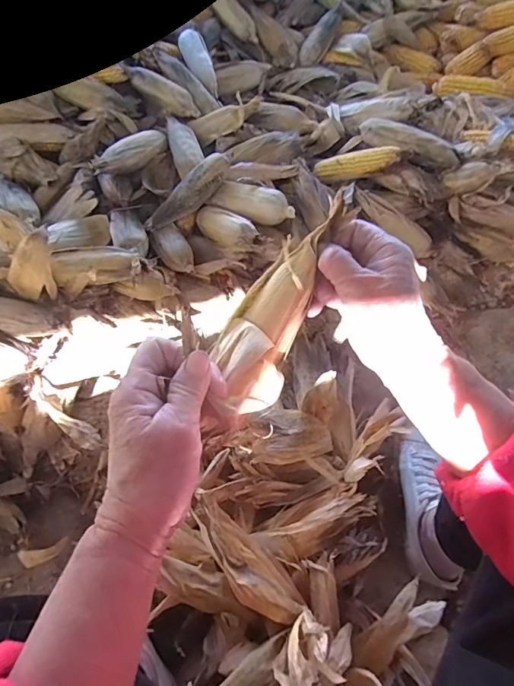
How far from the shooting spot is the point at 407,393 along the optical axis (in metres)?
0.314

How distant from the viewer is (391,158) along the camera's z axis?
0.804 meters

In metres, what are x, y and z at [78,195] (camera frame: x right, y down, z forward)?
(-0.343, -0.283, 0.834)

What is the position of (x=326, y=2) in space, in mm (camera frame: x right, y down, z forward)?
(199, -974, 1240)

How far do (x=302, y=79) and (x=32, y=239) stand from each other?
31.27 inches

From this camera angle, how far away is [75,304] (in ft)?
2.462

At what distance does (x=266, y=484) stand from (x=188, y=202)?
1.718ft

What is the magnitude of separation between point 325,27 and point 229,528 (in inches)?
49.47

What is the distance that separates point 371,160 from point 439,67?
57.6cm

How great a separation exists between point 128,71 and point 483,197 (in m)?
0.778

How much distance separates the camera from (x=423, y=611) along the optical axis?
0.524 m

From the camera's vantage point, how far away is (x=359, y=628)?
1.919ft

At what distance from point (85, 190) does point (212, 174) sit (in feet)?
0.826

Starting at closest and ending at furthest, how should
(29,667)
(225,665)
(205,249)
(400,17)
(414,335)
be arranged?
(29,667), (414,335), (225,665), (205,249), (400,17)

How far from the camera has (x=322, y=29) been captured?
1160 millimetres

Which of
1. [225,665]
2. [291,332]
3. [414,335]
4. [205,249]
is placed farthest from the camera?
[205,249]

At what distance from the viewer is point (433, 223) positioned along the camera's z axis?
33.27 inches

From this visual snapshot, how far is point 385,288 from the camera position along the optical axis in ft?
0.966

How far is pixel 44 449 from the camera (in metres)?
0.717

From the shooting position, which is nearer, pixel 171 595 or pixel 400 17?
pixel 171 595

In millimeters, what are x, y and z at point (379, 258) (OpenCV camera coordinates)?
(88, -61, 314)

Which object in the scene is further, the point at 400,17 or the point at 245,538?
the point at 400,17

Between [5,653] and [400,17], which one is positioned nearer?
[5,653]
